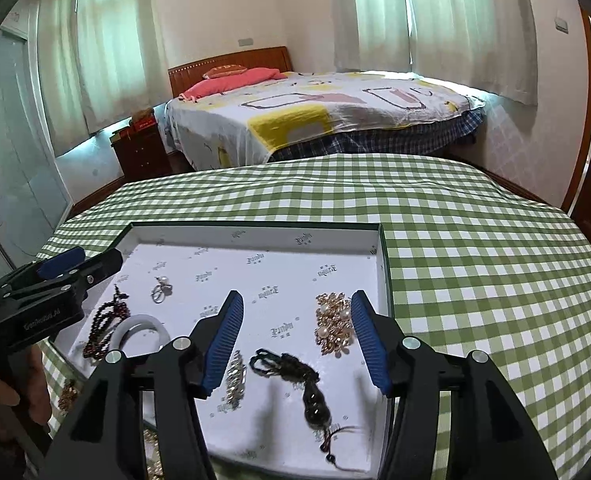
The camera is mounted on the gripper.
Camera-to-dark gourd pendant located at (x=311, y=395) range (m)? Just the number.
0.134
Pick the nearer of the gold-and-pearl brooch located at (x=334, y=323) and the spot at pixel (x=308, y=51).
gold-and-pearl brooch located at (x=334, y=323)
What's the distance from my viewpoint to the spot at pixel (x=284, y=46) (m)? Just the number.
2.163
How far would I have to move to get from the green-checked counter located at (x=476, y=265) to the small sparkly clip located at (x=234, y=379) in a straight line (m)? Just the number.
0.254
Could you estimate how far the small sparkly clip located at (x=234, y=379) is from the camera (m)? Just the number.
0.156
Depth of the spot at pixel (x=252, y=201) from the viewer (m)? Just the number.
0.341
